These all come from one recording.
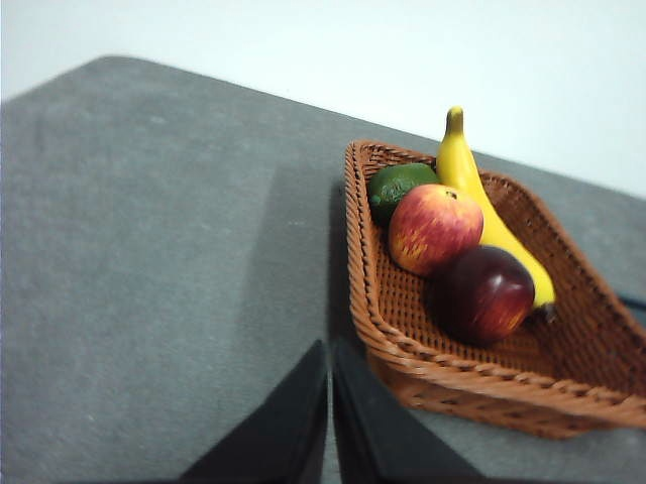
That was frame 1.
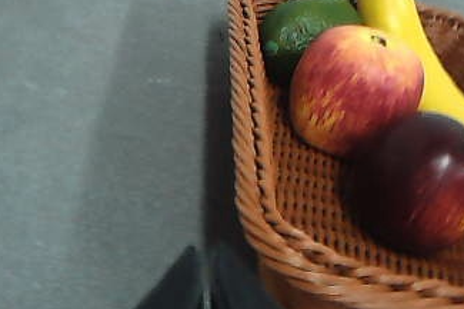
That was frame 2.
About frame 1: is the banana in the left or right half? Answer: Right.
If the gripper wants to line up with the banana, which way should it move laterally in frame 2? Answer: Right.
